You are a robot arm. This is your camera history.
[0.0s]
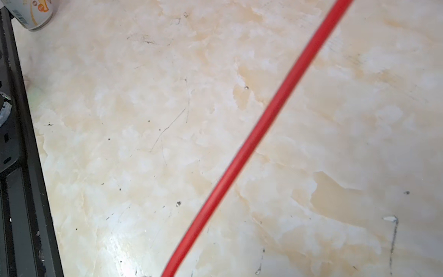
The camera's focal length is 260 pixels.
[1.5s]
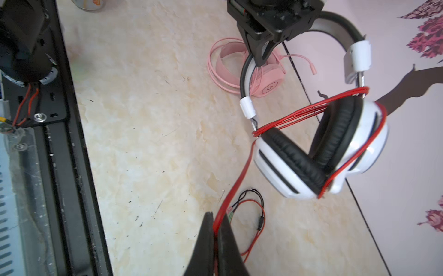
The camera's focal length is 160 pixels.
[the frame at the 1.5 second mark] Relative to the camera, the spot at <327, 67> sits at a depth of 582 mm.
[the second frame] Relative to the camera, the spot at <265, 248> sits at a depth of 388 mm.
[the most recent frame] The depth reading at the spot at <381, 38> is 457 mm.
